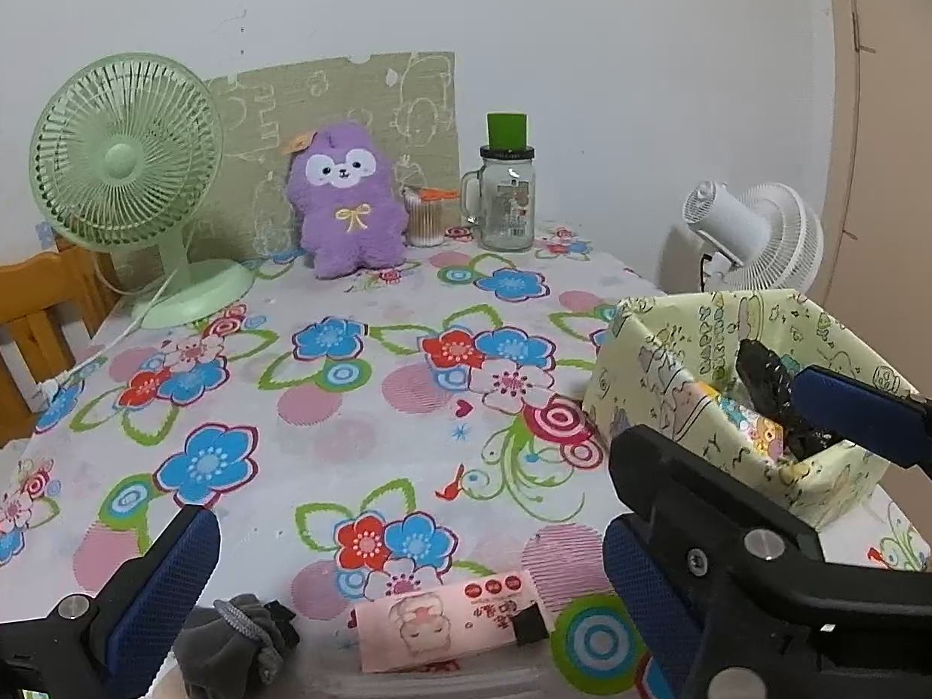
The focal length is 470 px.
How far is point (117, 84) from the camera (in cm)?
31.8
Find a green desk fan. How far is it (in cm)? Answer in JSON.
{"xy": [129, 144], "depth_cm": 34.8}
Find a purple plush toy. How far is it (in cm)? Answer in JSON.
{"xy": [338, 185], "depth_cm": 54.3}
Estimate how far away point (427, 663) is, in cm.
19.1
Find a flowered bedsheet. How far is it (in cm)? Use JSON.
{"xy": [375, 433], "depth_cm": 33.3}
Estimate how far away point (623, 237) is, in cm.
79.9
